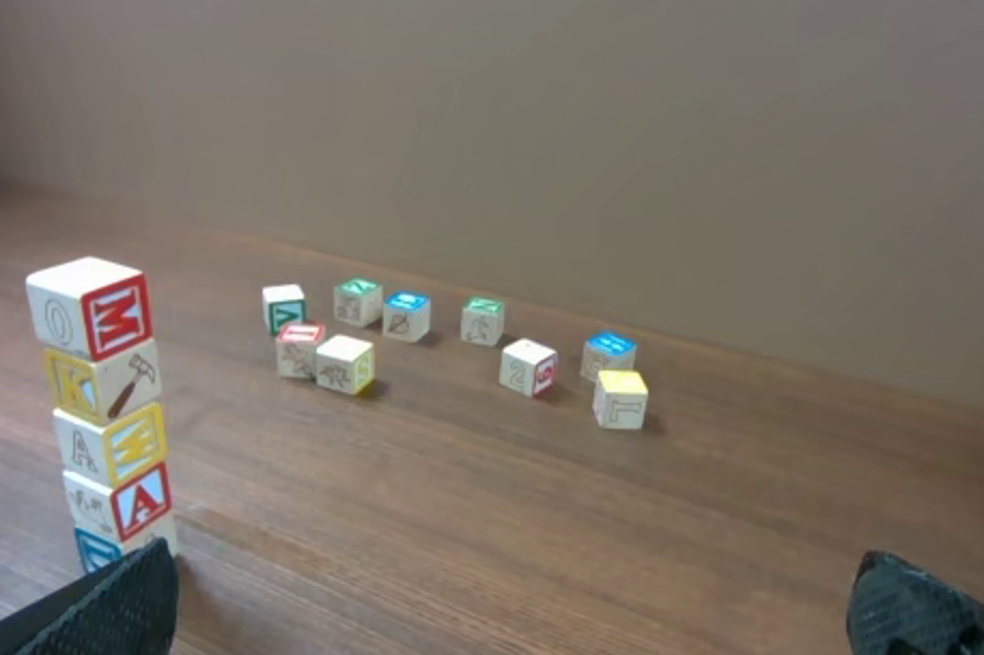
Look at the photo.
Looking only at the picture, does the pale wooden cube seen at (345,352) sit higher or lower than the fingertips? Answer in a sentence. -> In the picture, the pale wooden cube seen at (345,352) appears higher than the fingertips.
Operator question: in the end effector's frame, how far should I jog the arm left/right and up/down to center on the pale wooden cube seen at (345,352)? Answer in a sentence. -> It's 12 cm to the left and 15 cm down in the gripper's frame.
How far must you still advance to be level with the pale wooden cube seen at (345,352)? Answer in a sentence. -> Moving straight along its axis, the tool tip reaches the level of the pale wooden cube seen at (345,352) after 37 cm.
